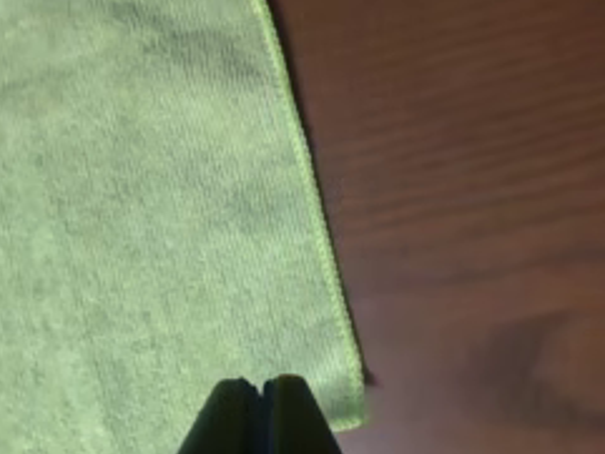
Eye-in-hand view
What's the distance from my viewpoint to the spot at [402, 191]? 28.2 cm
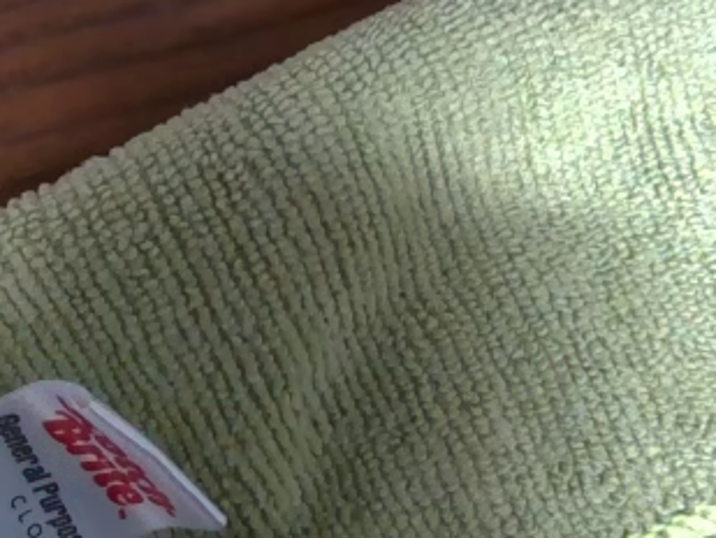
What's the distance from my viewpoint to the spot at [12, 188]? 9.6 cm
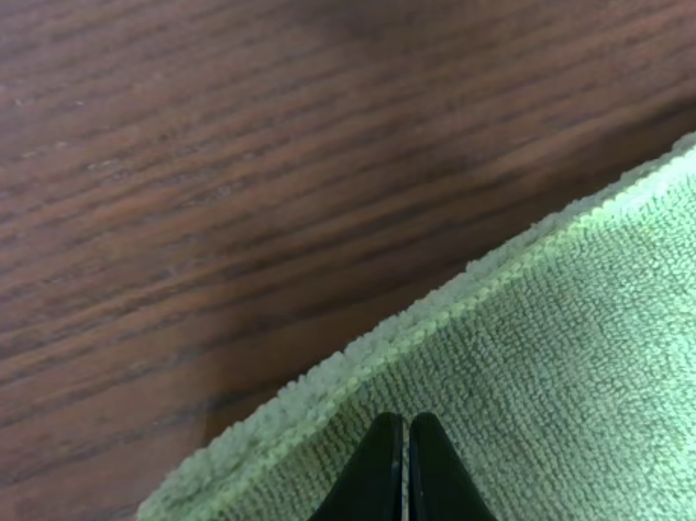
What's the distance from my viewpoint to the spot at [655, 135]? 11.0 cm
